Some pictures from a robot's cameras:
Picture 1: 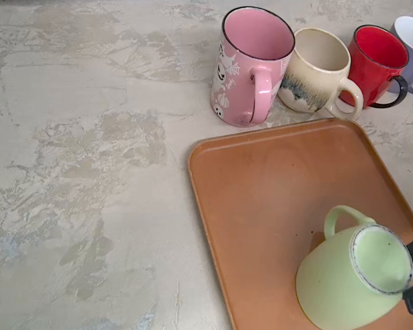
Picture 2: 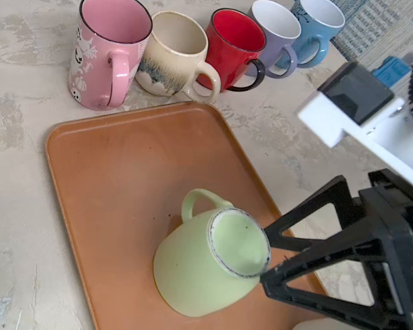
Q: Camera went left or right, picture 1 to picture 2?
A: right
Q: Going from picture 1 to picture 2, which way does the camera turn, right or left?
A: right
